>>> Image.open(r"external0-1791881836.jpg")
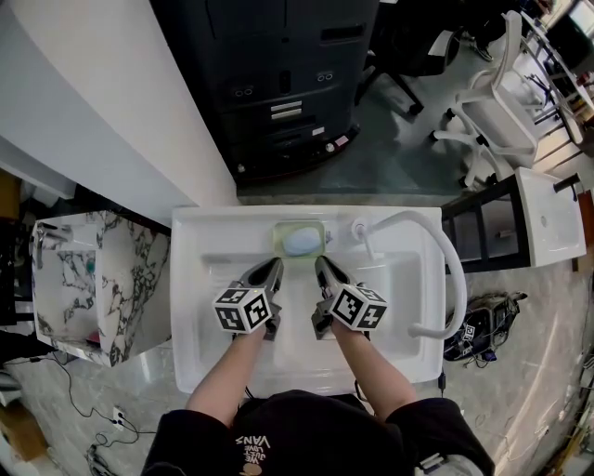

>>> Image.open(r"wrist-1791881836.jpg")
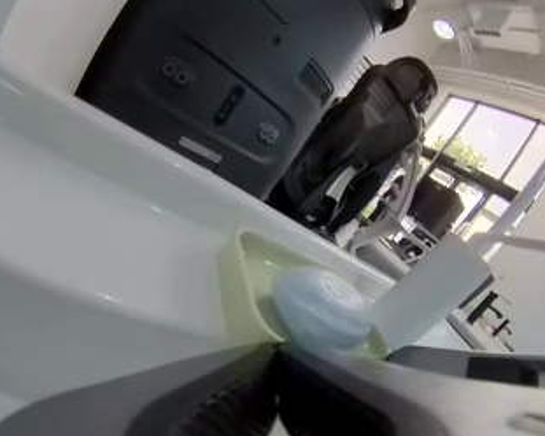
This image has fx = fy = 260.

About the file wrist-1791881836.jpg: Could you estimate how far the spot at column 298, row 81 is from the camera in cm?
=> 51.8 centimeters
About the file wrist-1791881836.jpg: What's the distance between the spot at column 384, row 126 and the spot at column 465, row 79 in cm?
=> 588.2 centimeters
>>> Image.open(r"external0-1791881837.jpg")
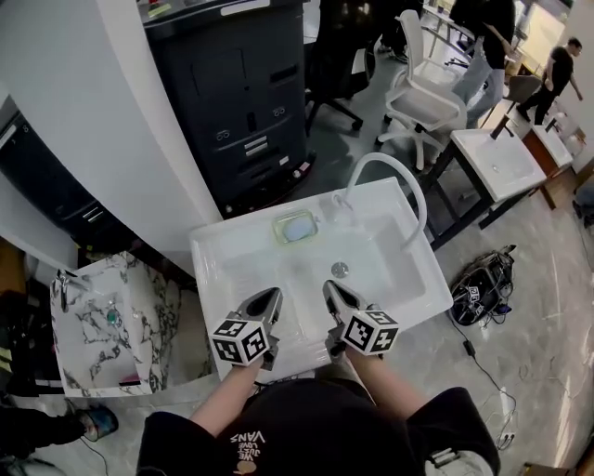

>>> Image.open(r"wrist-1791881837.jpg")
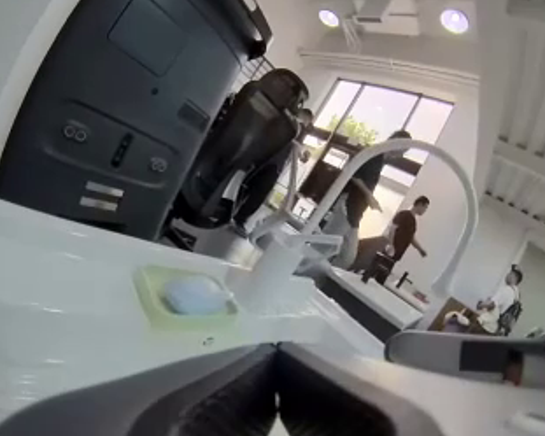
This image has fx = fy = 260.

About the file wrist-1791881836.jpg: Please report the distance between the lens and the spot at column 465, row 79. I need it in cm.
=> 464.4 centimeters
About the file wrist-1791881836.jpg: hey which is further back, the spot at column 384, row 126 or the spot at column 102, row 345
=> the spot at column 384, row 126
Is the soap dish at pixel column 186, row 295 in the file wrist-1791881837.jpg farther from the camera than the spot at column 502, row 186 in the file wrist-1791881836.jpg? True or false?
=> false
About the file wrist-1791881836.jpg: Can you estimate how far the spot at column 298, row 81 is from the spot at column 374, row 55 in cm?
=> 573.6 centimeters
